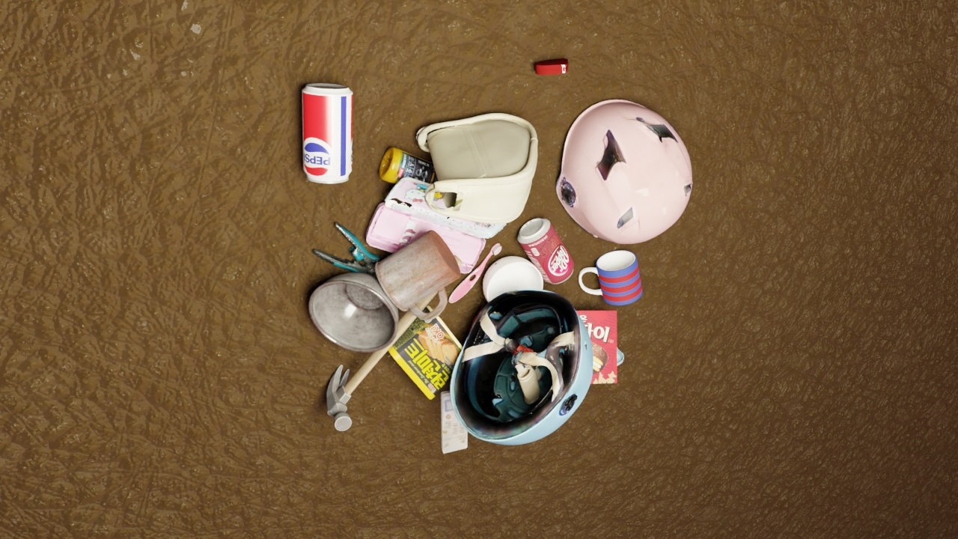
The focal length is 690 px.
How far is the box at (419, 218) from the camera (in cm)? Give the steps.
Edges: (379, 203), (479, 257)
Physical size across the view ≈ 18.3 cm
Size in the image = √((479 - 379)² + (257 - 203)²) = 114 px
Distance = focal length × physical size / size in the image = 690 × 18.3 / 114 = 110.8 cm
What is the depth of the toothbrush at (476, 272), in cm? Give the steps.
Edges: (501, 245), (450, 303)
Physical size across the view ≈ 13.5 cm
Size in the image = √((501 - 450)² + (303 - 245)²) = 77 px
Distance = focal length × physical size / size in the image = 690 × 13.5 / 77 = 121.0 cm
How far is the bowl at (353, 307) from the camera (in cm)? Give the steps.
Edges: (308, 312), (398, 312)
Physical size across the view ≈ 14.3 cm
Size in the image = 398 - 308 = 90 px
Distance = focal length × physical size / size in the image = 690 × 14.3 / 90 = 109.6 cm
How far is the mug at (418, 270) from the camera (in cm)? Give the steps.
Edges: (390, 300), (454, 257)
Physical size across the view ≈ 12.1 cm
Size in the image = √((454 - 390)² + (300 - 257)²) = 77 px
Distance = focal length × physical size / size in the image = 690 × 12.1 / 77 = 108.4 cm
